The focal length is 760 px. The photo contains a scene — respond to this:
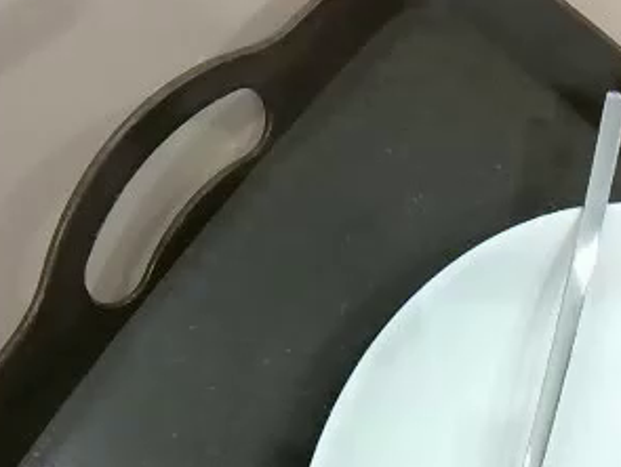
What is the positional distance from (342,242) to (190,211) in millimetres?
52

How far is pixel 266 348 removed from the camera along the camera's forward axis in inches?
9.61

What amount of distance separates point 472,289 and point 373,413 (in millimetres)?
53

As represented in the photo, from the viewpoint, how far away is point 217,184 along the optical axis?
257 mm

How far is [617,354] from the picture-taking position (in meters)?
0.254

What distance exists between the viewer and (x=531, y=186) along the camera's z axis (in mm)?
270

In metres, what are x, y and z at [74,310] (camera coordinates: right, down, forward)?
(-0.076, 0.023, 0.237)

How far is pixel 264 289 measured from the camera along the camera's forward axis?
0.817 feet

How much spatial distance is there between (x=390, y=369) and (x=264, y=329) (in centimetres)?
4.3

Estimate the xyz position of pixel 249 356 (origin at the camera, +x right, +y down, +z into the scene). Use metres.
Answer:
(-0.020, 0.039, 0.243)

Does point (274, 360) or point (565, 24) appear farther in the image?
point (565, 24)

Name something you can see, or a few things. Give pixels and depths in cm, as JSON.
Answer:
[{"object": "fork", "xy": [544, 398], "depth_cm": 24.3}]

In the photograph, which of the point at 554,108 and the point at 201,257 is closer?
the point at 201,257

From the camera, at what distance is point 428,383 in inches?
9.58

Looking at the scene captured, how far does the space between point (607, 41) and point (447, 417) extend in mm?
154

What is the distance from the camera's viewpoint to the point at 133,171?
9.78 inches

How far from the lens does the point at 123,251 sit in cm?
24.7
